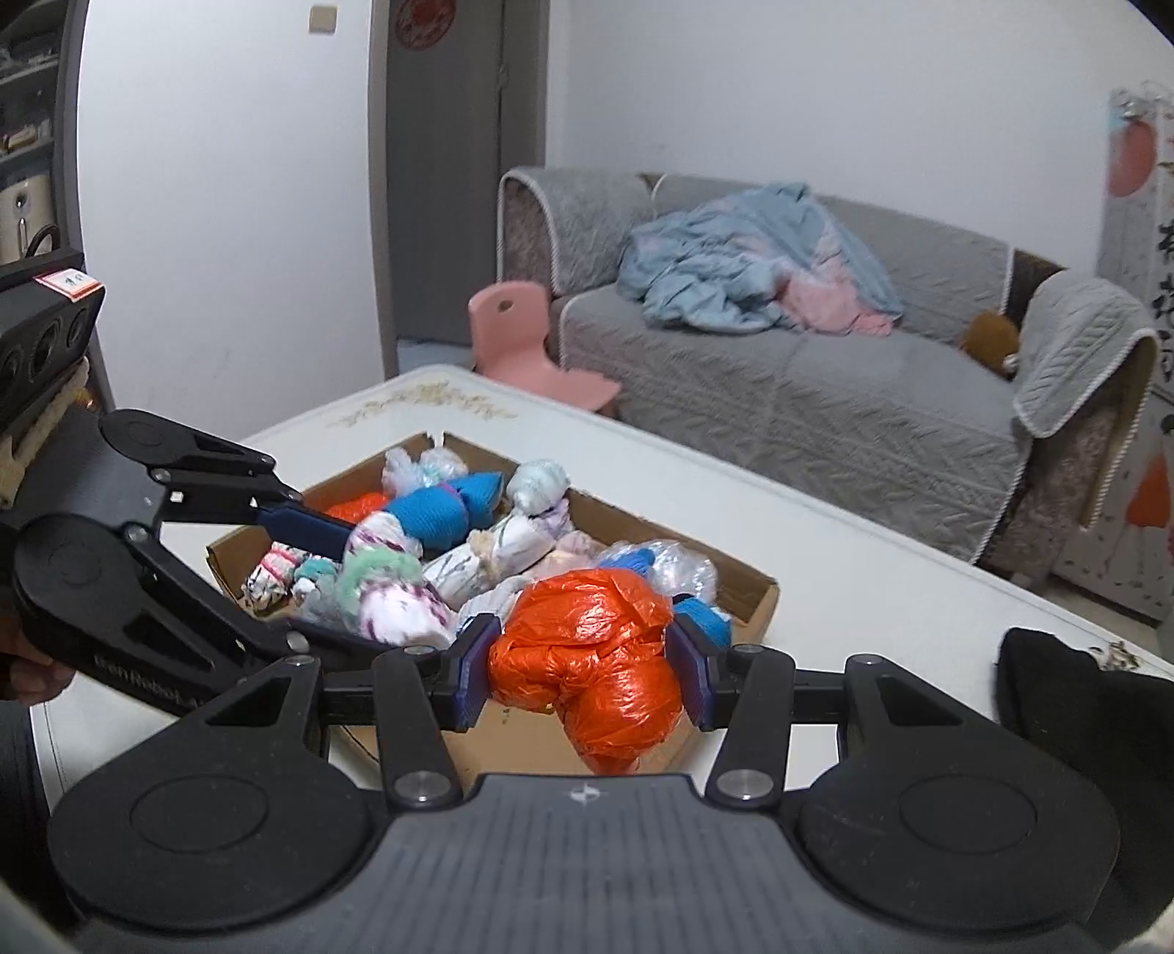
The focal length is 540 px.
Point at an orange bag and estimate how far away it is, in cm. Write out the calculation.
Position in the image: (580, 647)
Opposite edges: (558, 714), (650, 589)
Size in pixels = sqrt((650 - 558)**2 + (714 - 589)**2) = 155 px
Actual size ~ 3.8 cm
Depth = focal length * actual size / size in pixels = 540 * 3.8 / 155 = 13.2 cm
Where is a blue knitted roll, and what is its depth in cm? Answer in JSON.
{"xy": [434, 514], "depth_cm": 36.7}
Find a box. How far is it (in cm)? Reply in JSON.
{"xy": [511, 740], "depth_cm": 26.6}
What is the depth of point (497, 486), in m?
0.411
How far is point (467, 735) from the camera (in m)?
0.267
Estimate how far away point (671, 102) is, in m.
1.516
